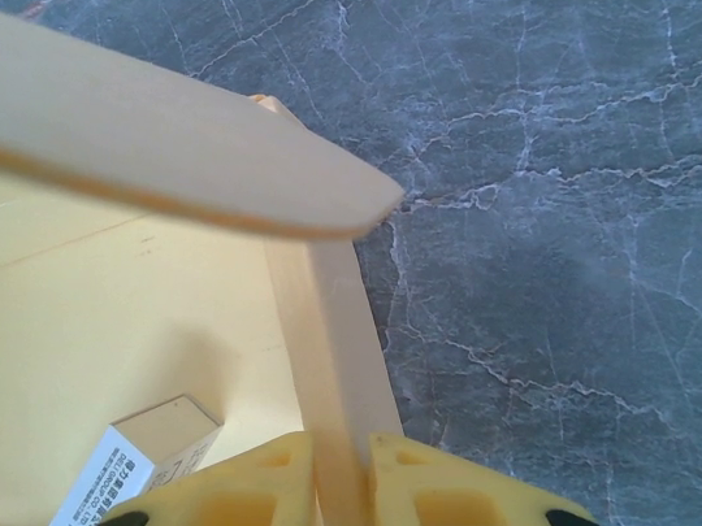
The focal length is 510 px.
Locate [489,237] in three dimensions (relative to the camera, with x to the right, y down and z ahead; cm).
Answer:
(3.3, -0.6, 12.3)

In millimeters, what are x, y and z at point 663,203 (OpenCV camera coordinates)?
(69, -13, 112)

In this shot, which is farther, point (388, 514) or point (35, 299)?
point (35, 299)

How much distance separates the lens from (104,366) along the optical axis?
148 millimetres

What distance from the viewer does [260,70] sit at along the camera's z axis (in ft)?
0.48

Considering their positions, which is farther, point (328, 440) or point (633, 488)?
point (633, 488)

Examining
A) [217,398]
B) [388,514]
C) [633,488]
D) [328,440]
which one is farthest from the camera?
[217,398]

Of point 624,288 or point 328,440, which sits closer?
point 328,440

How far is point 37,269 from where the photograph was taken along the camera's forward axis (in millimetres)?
155

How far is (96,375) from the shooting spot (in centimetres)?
14.9

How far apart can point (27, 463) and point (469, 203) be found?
15.3 centimetres

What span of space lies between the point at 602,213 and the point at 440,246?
3.8 centimetres

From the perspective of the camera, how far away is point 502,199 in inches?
4.84

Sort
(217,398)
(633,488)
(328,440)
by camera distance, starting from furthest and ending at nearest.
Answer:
(217,398), (633,488), (328,440)

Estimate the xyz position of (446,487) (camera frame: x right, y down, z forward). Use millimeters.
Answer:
(13, 32, 71)

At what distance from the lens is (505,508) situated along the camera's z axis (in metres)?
0.07

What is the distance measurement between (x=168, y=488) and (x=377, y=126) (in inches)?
3.87

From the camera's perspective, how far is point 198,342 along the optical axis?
140 millimetres

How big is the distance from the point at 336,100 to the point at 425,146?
28mm

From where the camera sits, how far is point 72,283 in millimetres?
152

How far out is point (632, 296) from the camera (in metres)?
0.11

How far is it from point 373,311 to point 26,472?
121 millimetres

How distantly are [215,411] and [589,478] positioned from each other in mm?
94
